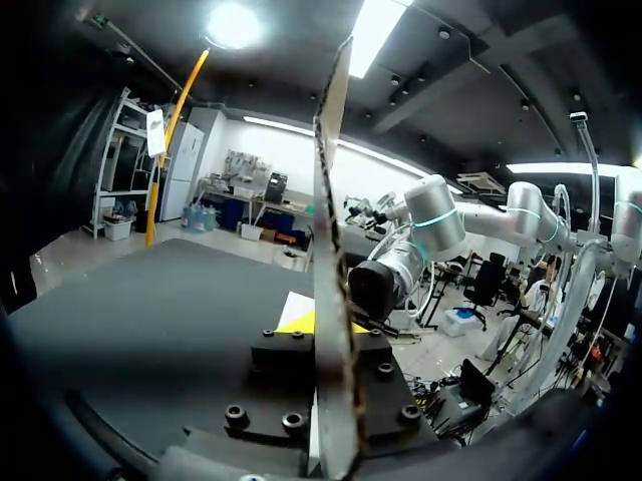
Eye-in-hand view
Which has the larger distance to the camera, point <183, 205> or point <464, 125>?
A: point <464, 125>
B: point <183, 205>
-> B
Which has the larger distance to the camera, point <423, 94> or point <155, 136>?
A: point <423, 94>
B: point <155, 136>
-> A
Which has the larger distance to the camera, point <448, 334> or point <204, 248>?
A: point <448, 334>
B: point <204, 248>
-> A
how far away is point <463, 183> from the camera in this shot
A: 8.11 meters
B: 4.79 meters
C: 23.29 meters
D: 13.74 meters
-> B
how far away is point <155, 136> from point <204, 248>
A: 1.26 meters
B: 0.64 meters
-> B
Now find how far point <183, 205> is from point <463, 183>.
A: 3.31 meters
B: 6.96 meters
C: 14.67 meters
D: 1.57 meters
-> B
